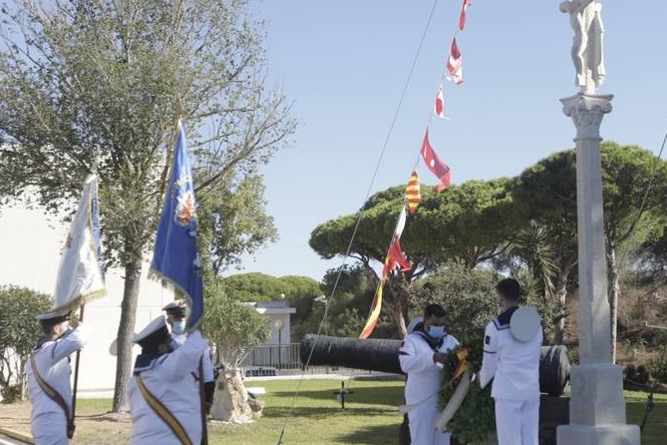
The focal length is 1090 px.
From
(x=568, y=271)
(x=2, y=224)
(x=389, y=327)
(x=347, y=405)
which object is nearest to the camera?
(x=347, y=405)

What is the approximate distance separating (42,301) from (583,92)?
23197mm

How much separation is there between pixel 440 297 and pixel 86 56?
16403 millimetres

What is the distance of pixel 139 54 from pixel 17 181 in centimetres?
362

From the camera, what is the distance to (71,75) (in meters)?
21.9

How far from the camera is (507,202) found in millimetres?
41695

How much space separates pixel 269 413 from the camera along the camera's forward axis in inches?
926

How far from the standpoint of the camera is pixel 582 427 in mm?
9474

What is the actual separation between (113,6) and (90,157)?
10.2ft

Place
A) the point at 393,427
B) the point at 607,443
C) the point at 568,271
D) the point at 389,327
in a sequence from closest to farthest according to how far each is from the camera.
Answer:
1. the point at 607,443
2. the point at 393,427
3. the point at 568,271
4. the point at 389,327

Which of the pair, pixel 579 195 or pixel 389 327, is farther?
pixel 389 327

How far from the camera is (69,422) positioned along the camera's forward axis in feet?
30.2

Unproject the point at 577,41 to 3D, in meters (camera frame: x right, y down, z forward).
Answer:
(2.35, -1.74, 10.30)

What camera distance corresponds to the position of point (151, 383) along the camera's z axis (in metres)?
7.03

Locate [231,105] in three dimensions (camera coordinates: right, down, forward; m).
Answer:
(-2.11, -2.46, 23.23)

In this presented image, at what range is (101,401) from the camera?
29753 millimetres

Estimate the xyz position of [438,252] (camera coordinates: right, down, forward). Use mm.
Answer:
(4530, 1315, 46801)

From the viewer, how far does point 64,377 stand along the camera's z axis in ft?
30.0

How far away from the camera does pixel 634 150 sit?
38.7 m

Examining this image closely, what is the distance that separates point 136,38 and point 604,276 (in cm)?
1482

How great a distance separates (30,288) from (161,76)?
486 inches

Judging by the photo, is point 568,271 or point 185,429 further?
point 568,271
